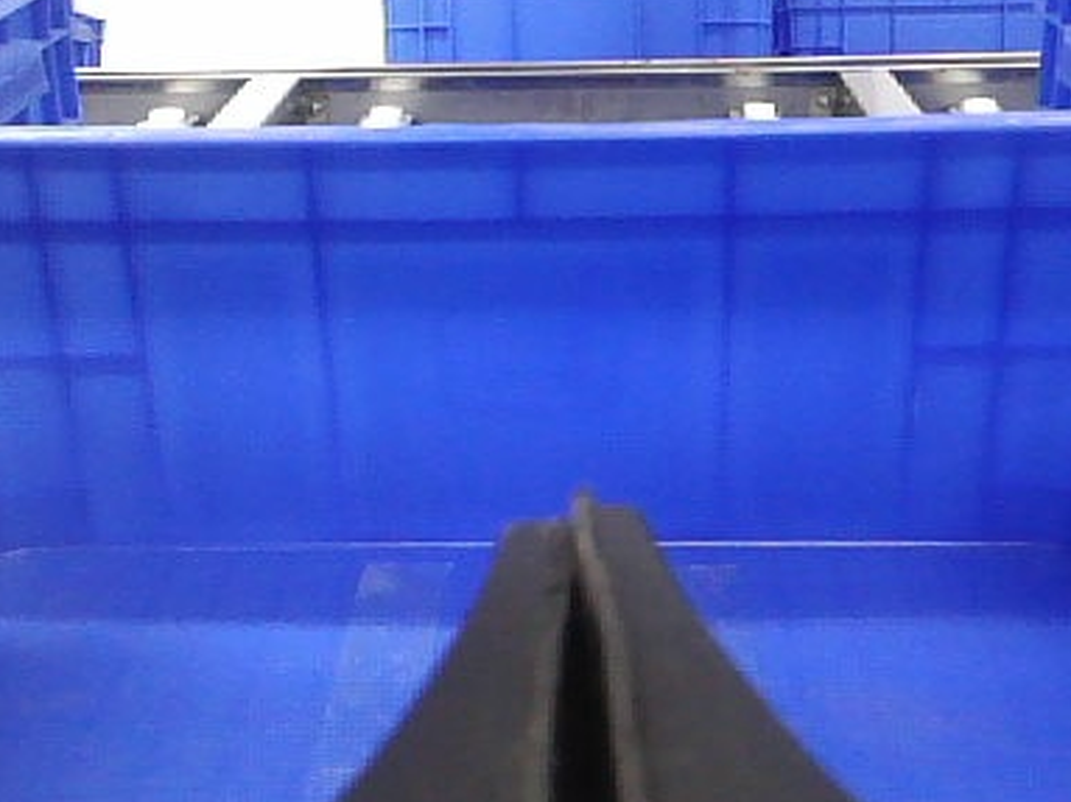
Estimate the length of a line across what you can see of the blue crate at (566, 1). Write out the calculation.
True size ~ 42.2 cm
Opposite edges: (388, 8), (771, 1)
Apparent size = sqrt((771 - 388)**2 + (8 - 1)**2) = 383 px
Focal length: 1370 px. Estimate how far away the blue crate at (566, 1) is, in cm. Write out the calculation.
Depth = focal length * true size / apparent size = 1370 * 42.2 / 383 = 151.0 cm
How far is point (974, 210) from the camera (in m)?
0.46
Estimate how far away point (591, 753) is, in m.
0.10
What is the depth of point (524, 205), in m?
0.46
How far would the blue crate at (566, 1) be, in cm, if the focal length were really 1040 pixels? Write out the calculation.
Depth = focal length * true size / apparent size = 1040 * 42.2 / 383 = 114.6 cm
